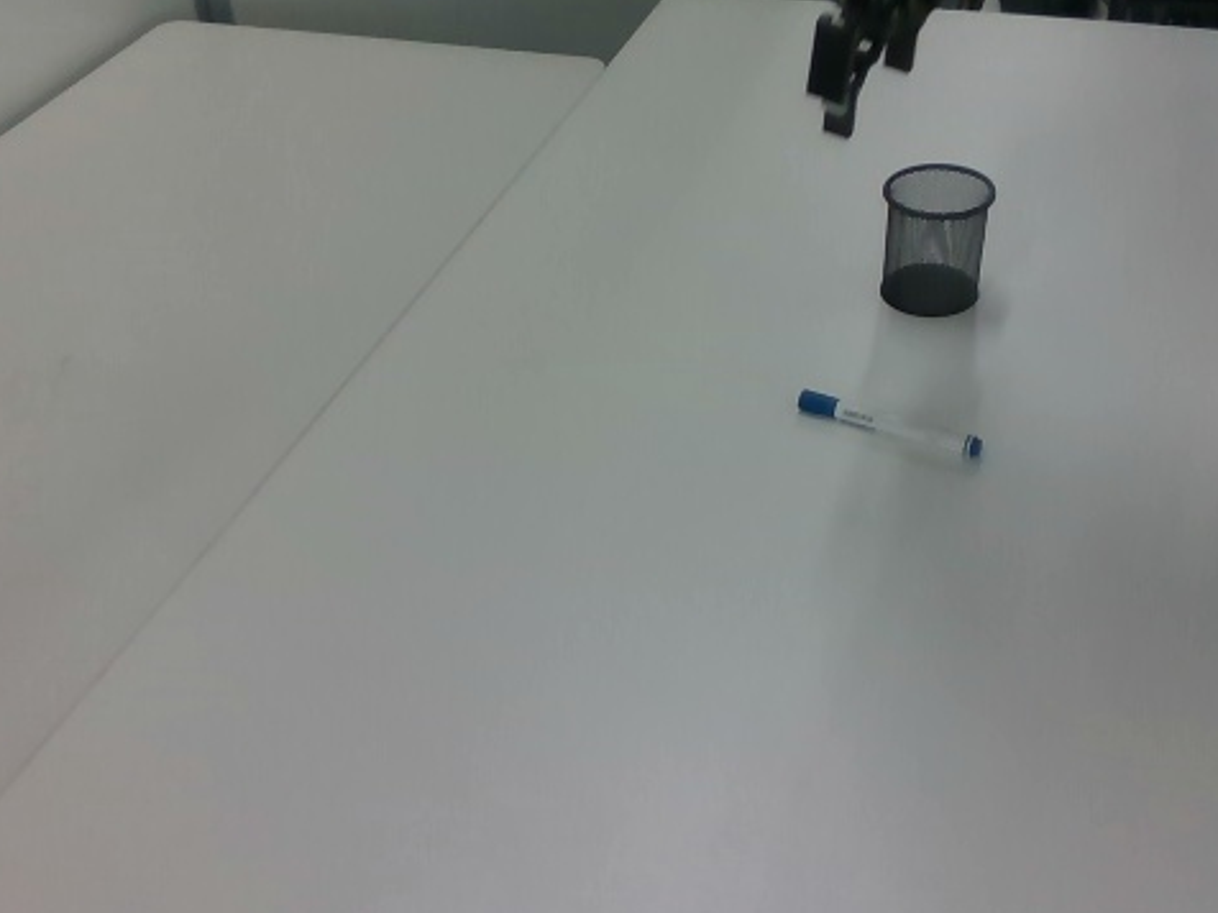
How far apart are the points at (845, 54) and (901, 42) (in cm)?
12.9
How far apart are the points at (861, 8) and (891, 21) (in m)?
0.03
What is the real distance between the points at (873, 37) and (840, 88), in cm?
4.8
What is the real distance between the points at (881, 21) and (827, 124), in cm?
8.0
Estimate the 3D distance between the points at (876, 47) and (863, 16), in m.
0.03
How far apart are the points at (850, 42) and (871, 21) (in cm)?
3.1
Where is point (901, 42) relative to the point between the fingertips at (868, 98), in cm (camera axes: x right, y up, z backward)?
2.5, 4.2, -0.6
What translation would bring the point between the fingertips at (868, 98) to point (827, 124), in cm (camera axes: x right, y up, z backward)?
-3.6, -2.5, 3.7
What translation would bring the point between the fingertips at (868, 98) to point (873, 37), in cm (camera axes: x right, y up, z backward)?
-1.0, 2.7, 7.2
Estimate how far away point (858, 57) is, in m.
1.06
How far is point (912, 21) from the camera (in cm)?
111.7
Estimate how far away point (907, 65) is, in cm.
114.3
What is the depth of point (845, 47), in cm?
102.1
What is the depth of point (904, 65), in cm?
114.4
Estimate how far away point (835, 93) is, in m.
1.04
